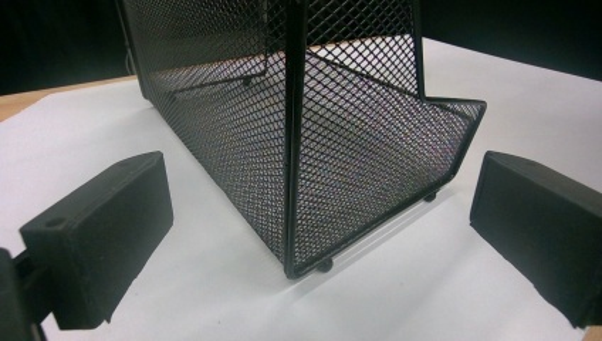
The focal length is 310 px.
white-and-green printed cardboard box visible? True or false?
false
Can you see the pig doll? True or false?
false
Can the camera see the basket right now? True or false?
true
